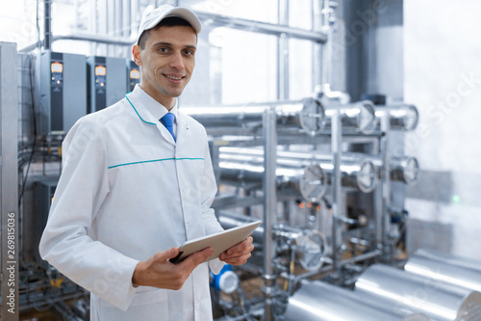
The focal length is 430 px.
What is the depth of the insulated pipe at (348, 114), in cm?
277.1
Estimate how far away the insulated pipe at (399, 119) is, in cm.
303.9
